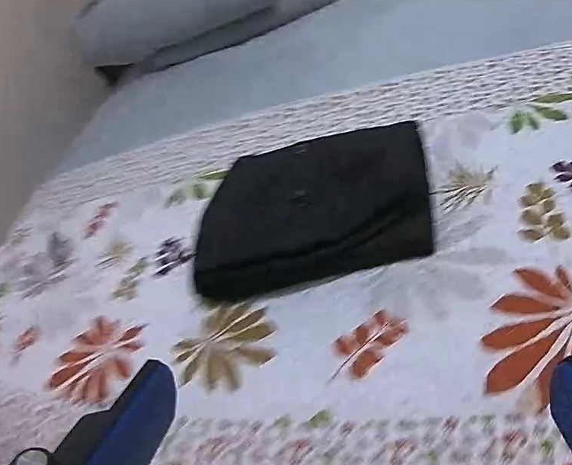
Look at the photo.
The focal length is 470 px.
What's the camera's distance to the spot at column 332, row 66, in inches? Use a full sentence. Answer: In this image, the depth of the spot at column 332, row 66 is roughly 38.0 inches.
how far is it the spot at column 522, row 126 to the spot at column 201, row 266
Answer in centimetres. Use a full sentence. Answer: The spot at column 522, row 126 and the spot at column 201, row 266 sit about 48.0 centimetres from each other.
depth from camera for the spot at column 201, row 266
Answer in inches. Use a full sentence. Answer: From the lens, the spot at column 201, row 266 is about 23.6 inches away.
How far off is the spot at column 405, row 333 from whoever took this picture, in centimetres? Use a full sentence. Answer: From the viewpoint of this photo, the spot at column 405, row 333 is 45.6 centimetres away.
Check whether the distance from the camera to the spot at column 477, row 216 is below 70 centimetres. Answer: yes
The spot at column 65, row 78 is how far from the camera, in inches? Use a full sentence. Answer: The range from the camera to the spot at column 65, row 78 is 76.8 inches.
